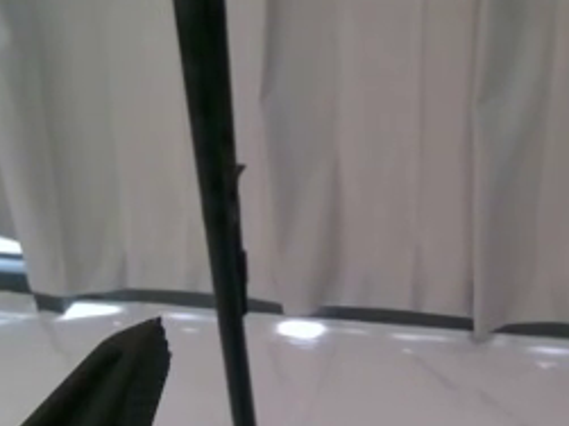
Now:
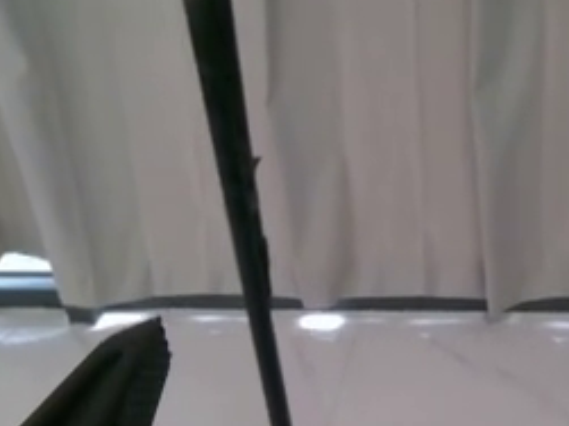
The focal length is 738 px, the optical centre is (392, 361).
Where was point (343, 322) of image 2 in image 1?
[323, 331]
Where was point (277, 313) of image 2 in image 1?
[253, 317]
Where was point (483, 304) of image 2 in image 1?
[470, 324]
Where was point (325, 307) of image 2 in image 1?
[305, 313]
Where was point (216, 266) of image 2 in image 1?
[194, 263]
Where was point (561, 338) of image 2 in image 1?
[547, 365]
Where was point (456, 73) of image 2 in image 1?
[460, 84]
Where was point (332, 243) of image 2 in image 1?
[317, 248]
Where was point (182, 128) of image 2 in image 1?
[169, 116]
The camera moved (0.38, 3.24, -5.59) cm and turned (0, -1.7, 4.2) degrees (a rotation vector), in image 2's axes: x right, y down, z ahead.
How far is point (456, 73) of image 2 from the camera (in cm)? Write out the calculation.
Same point in image 1: (460, 84)
Lens distortion: small
Corrected for the turn = (460, 84) rotated by (0, 1.7, -4.2) degrees = (462, 78)
Shift in x = 462 − 456 = 6 px, too small to triangulate
Estimated depth ≈ 141.0 cm
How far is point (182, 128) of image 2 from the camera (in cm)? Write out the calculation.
Same point in image 1: (169, 116)
Lens distortion: small
Corrected for the turn = (169, 116) rotated by (0, 1.7, -4.2) degrees = (176, 134)
Shift in x = 176 − 182 = -6 px, too small to triangulate
Estimated depth ≈ 150.7 cm
